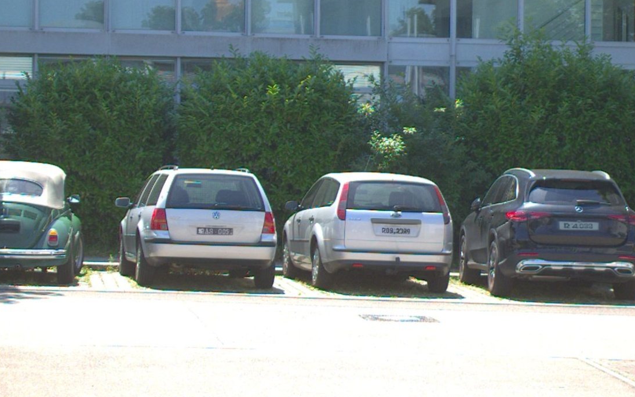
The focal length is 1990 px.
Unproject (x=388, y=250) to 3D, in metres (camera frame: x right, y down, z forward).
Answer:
(0.88, 0.64, 24.55)

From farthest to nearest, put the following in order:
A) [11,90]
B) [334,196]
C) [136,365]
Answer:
[11,90]
[334,196]
[136,365]

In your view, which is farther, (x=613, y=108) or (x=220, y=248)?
(x=613, y=108)

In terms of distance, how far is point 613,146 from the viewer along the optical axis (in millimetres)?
30611

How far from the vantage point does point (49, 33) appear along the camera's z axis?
33.6m

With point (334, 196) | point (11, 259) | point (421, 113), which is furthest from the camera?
point (421, 113)

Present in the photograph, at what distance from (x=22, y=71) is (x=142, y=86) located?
3.72 m

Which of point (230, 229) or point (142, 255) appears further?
point (142, 255)

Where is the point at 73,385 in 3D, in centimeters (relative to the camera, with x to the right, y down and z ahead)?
(-168, 128, 1367)

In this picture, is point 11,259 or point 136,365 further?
point 11,259

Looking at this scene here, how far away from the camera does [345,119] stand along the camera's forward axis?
99.6 feet

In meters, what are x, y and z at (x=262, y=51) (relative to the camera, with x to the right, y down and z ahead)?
(-0.95, -2.51, 34.11)

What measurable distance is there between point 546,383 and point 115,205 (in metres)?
16.8

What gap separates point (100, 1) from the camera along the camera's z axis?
34.0m

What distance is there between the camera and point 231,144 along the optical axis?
1187 inches

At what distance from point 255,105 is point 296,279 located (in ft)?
13.5

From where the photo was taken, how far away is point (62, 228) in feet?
78.3

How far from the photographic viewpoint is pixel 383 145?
30.4 metres

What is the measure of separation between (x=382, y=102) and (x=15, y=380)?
16693 millimetres

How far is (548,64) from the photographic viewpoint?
102 ft

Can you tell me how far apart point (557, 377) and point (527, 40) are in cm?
2037

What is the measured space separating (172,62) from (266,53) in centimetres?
185

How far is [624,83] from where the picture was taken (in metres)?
30.9
